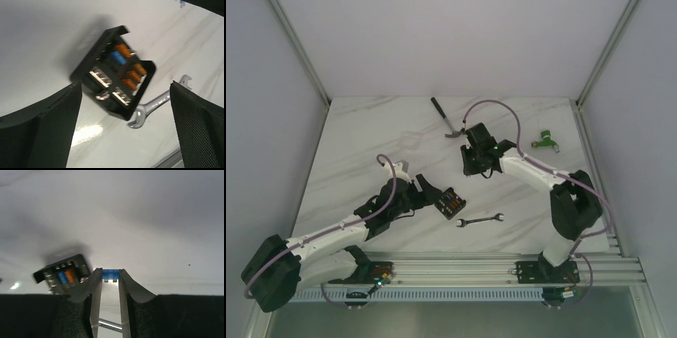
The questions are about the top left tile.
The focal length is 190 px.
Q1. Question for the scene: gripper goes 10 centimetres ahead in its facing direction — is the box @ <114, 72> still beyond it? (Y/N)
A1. N

